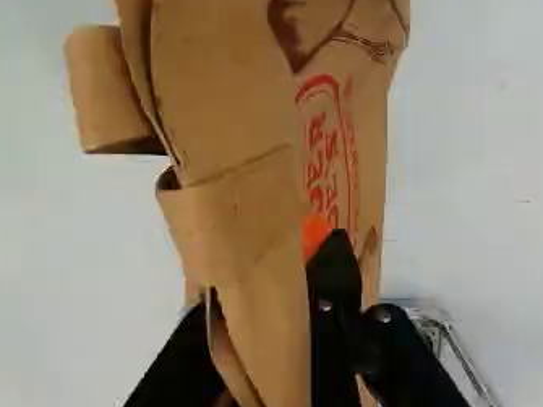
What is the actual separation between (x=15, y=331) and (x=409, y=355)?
3.682 feet

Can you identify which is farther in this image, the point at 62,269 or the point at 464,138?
the point at 62,269

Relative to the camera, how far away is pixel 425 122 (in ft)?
2.56

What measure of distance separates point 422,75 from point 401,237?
0.35m

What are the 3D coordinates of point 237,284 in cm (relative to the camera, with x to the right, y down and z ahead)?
(-0.9, 2.0, 10.2)

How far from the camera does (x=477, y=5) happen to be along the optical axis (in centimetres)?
70.3

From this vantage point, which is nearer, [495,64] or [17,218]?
[495,64]

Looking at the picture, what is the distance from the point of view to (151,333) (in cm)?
97.4

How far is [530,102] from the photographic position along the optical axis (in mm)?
751

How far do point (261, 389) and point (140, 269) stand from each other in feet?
2.88

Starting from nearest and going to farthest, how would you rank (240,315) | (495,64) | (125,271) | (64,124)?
(240,315)
(495,64)
(64,124)
(125,271)

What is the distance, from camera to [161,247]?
90.7cm

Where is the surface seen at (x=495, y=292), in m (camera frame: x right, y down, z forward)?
(0.505, 0.200, 0.879)

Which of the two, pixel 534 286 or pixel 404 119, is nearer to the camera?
pixel 404 119

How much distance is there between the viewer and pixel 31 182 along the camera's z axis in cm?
88.4

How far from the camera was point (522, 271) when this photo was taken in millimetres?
859

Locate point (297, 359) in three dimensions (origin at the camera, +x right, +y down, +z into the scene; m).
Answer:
(0.007, 0.042, 0.113)

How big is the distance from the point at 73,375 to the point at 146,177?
0.54 m

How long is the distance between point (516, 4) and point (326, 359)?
86.5cm

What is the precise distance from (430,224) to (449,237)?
0.175 ft

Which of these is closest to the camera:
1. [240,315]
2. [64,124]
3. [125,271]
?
[240,315]

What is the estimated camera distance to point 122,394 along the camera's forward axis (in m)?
1.03

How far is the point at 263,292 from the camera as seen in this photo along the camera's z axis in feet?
0.35
